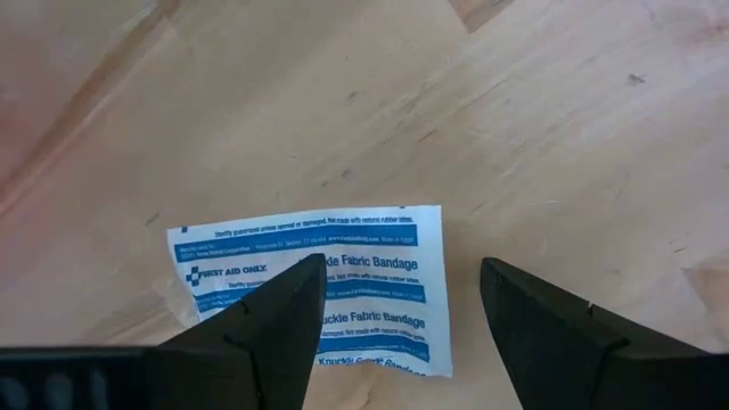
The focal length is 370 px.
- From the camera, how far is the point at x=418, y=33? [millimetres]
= 96
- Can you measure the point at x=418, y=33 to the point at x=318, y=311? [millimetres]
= 79
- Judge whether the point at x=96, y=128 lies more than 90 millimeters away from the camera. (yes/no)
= yes
